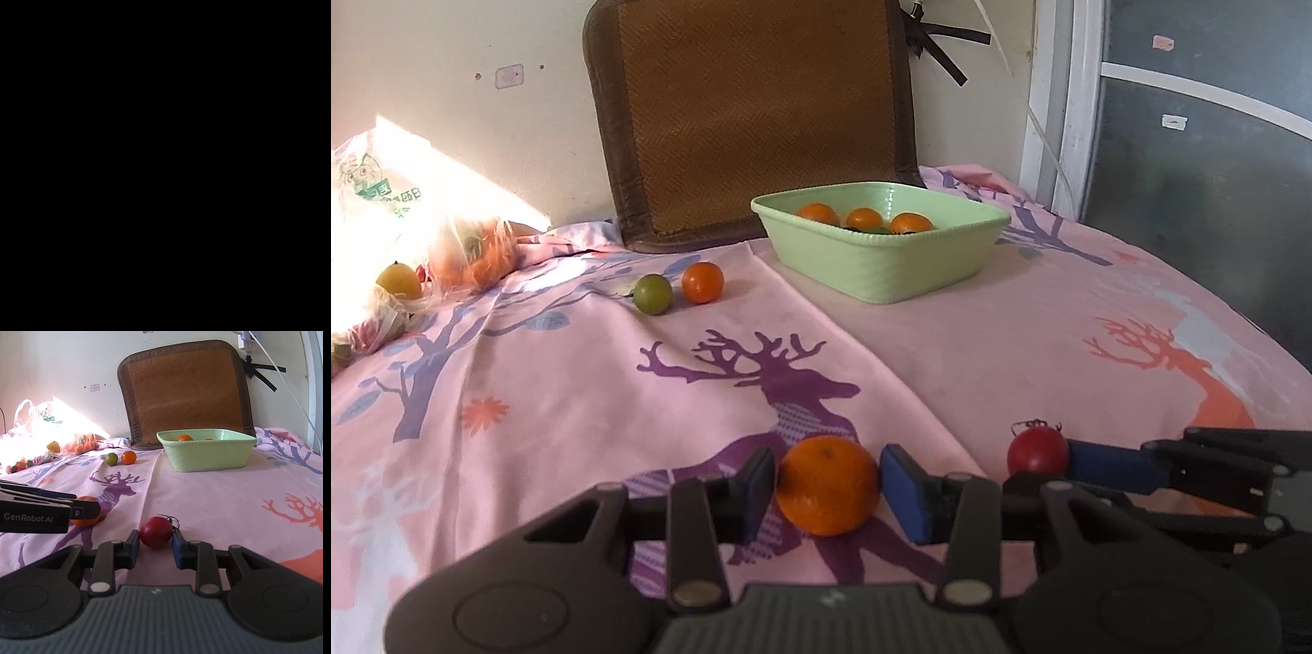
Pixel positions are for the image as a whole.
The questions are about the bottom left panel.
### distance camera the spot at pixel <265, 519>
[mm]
173 millimetres

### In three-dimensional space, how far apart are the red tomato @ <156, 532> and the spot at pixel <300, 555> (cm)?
13.2 centimetres

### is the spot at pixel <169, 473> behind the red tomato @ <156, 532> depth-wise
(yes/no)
Yes

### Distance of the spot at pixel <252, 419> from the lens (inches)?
19.1 inches

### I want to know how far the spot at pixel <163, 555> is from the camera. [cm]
14.0 centimetres

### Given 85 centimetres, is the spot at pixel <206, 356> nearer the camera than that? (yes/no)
Yes

